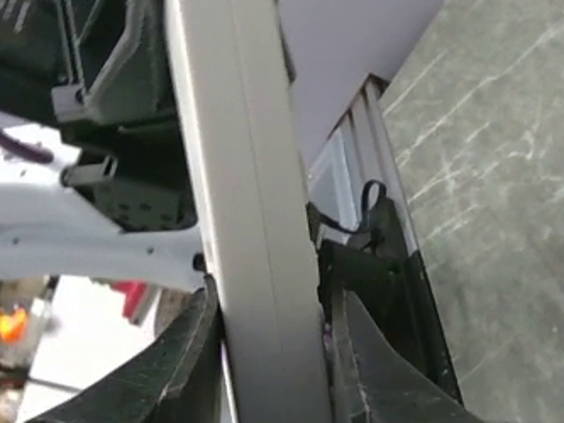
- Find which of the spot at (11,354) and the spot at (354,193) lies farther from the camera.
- Between the spot at (11,354) and the spot at (354,193), the greater distance from the camera belongs to the spot at (11,354).
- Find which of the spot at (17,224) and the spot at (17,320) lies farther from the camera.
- Between the spot at (17,224) and the spot at (17,320), the greater distance from the camera belongs to the spot at (17,320).
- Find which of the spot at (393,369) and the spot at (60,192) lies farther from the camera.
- Between the spot at (393,369) and the spot at (60,192), the greater distance from the camera belongs to the spot at (60,192).
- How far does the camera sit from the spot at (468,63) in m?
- Seen from the camera, the spot at (468,63) lies at a depth of 0.546 metres.
